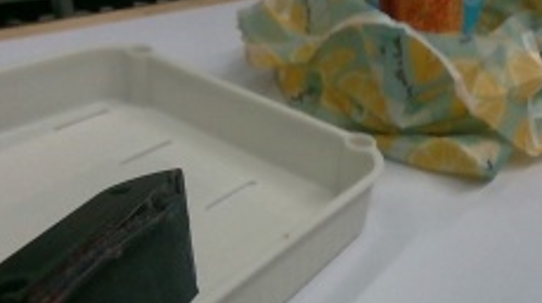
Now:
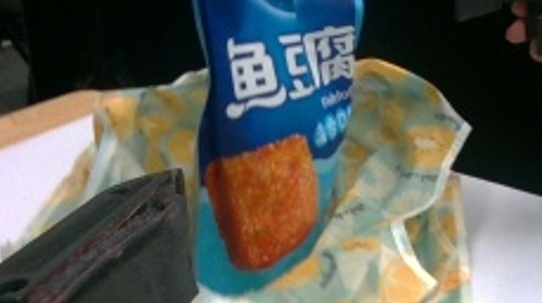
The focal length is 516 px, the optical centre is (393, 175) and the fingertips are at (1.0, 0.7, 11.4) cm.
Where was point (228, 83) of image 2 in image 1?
out of view
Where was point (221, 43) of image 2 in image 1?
out of view
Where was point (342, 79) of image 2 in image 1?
out of view
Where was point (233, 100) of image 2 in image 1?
out of view
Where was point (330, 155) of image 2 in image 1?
out of view
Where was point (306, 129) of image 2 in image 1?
out of view
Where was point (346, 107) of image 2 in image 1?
out of view
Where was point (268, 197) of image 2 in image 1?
[423, 7]
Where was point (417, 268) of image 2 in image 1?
[538, 60]
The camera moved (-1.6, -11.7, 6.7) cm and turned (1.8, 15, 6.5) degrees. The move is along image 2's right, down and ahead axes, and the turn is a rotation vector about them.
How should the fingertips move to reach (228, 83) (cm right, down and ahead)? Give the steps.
Same point in image 1: out of view, so can't triangulate
Estimated depth ≈ 25.1 cm
Right of the camera = (x - centre x) · depth / focal length = (228 - 393) · 25.1 / 516 = -8.0 cm
Down from the camera = (y - centre y) · depth / focal length = (83 - 175) · 25.1 / 516 = -4.5 cm
From the fingertips = (right, down, depth) - fingertips = (-8.0, -4.5, 25.1) - (1.0, 0.7, 11.4) = (-9.0, -5.2, 13.7) cm
Between the fingers? no
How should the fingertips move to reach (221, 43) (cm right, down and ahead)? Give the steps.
Same point in image 1: out of view, so can't triangulate
Estimated depth ≈ 24.7 cm
Right of the camera = (x - centre x) · depth / focal length = (221 - 393) · 24.7 / 516 = -8.2 cm
Down from the camera = (y - centre y) · depth / focal length = (43 - 175) · 24.7 / 516 = -6.3 cm
From the fingertips = (right, down, depth) - fingertips = (-8.2, -6.3, 24.7) - (1.0, 0.7, 11.4) = (-9.2, -7.0, 13.3) cm
Between the fingers? no
